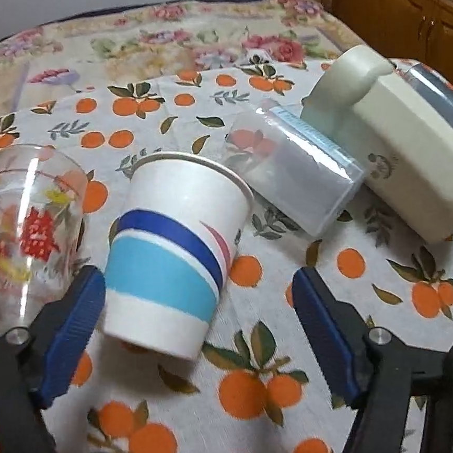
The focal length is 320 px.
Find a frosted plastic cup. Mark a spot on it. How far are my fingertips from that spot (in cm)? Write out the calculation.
Where the fingertips would meet: pixel (199, 271), depth ≈ 13.1 cm
Frosted plastic cup: pixel (300, 175), depth ≈ 17.4 cm
Ahead = object depth - fingertip depth = 17.4 - 13.1 = 4.3 cm
Right of the fingertips ≈ 5.6 cm
Down from the fingertips ≈ -4.2 cm
Total distance = √(ahead² + right² + down²) = √(4.3² + 5.6² + (-4.2)²) = 8.2 cm
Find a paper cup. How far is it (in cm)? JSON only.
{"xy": [174, 253], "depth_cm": 12.9}
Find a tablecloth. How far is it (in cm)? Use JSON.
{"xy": [255, 405], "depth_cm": 13.4}
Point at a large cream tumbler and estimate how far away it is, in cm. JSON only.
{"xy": [407, 159], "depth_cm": 16.6}
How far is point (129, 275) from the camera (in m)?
0.126
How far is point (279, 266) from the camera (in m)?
0.186
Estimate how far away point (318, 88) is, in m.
0.194
